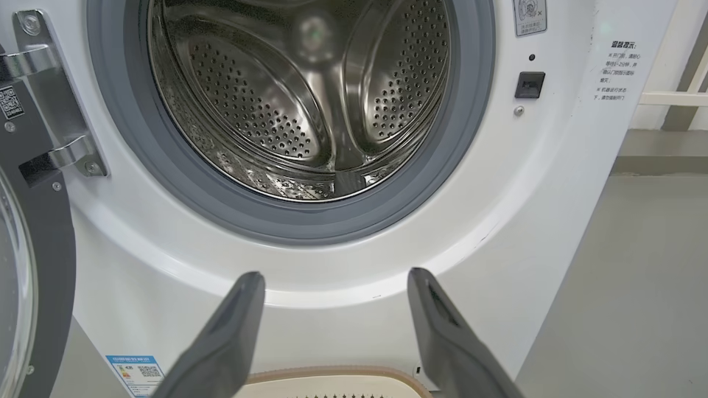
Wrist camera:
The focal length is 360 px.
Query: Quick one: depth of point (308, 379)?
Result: 428 millimetres
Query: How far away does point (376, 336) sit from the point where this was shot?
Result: 441 millimetres
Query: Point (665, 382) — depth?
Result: 546 millimetres
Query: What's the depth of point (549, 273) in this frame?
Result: 399 millimetres
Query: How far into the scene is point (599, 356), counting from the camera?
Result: 589 millimetres
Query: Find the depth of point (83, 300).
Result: 382 millimetres
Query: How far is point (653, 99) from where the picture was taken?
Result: 1185 millimetres
